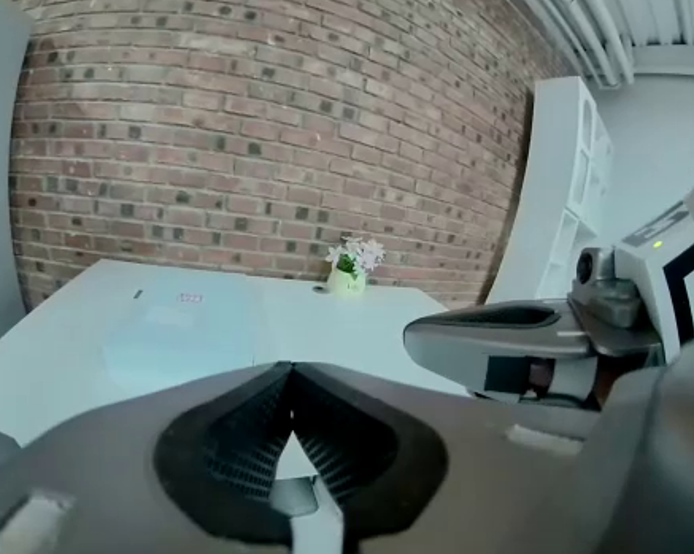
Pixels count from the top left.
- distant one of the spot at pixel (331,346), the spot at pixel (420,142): the spot at pixel (420,142)
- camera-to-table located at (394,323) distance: 70.6 centimeters
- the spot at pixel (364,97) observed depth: 67.2 centimeters
